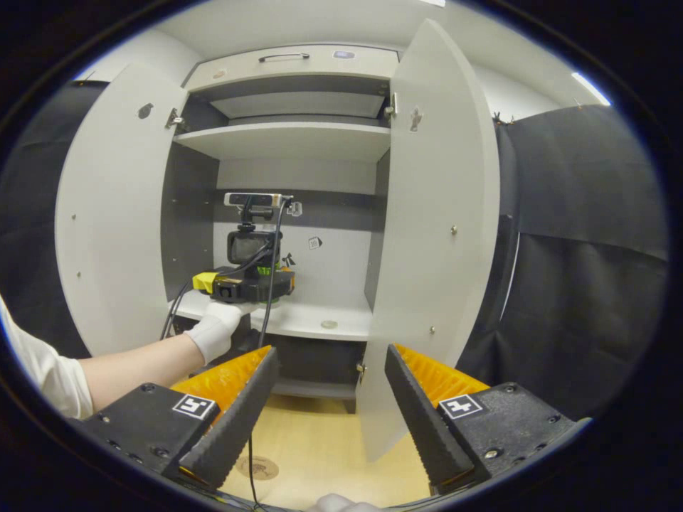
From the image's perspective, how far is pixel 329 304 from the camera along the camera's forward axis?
21.18 inches

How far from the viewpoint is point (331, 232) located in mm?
611

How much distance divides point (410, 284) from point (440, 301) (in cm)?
7.7

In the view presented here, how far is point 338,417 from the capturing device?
471 mm

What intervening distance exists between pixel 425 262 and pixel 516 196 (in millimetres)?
1028

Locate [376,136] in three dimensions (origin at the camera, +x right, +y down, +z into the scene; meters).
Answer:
(0.071, -0.263, 0.382)

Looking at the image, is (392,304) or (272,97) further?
(272,97)

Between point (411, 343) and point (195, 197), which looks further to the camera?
point (195, 197)

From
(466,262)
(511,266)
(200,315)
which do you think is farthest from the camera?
(511,266)

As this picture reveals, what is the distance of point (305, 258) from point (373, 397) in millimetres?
437

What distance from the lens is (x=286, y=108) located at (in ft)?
1.72

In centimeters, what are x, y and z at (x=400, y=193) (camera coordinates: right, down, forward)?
(8.7, -10.5, 31.6)

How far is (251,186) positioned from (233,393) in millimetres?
624

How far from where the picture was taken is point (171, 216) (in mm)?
401

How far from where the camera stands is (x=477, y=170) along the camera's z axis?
13.0 centimetres

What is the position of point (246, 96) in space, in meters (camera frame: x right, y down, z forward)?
(-0.238, -0.480, 0.414)

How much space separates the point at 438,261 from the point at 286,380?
52.0 cm

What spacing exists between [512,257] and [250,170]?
115.8 cm

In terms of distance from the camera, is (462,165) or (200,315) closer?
(462,165)

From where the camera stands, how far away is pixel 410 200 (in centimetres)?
27.5

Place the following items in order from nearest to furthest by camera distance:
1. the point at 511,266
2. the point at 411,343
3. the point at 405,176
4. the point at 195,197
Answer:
the point at 411,343 → the point at 405,176 → the point at 195,197 → the point at 511,266

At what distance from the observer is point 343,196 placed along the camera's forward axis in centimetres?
59.4

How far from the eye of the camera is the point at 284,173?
582 mm
